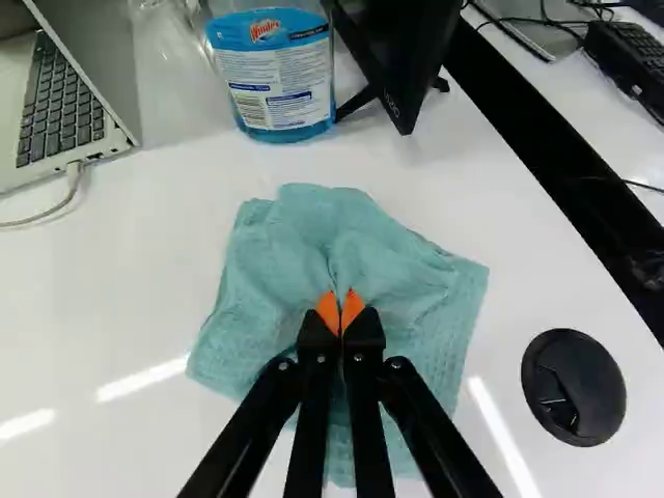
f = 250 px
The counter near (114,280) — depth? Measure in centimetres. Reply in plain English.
Along the camera's viewing axis, the counter near (114,280) is 22.5 cm out.
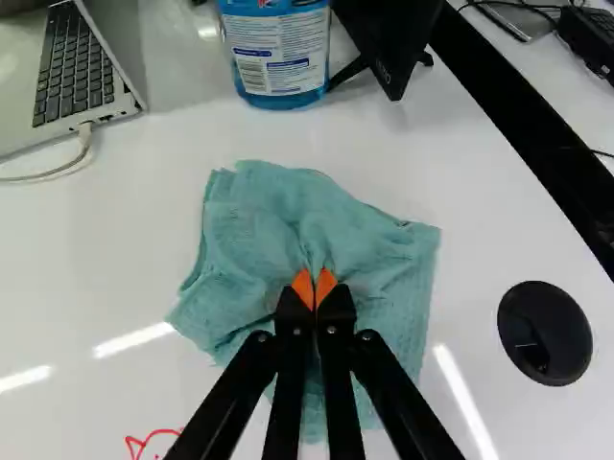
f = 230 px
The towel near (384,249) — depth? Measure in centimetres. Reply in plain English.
Along the camera's viewing axis, the towel near (384,249) is 20.3 cm out.
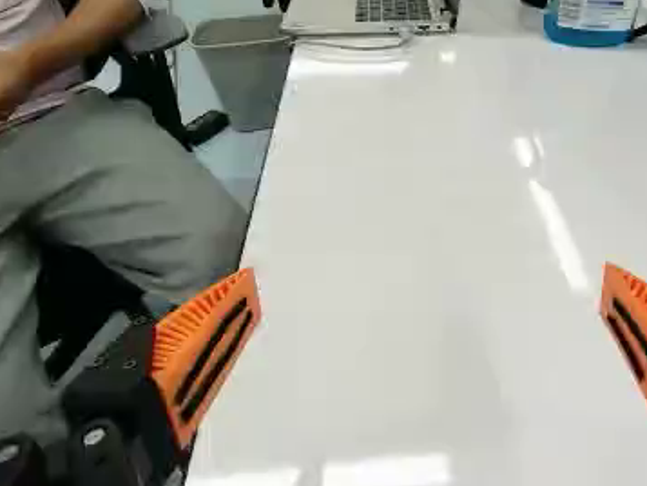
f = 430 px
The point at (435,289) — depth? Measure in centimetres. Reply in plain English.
Along the camera's viewing axis, the point at (435,289) is 27.0 cm out.
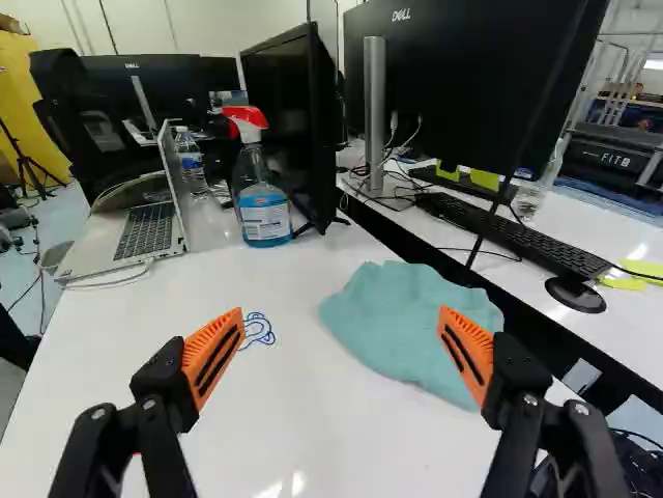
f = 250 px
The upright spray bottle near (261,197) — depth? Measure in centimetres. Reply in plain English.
Along the camera's viewing axis, the upright spray bottle near (261,197) is 49.0 cm out.
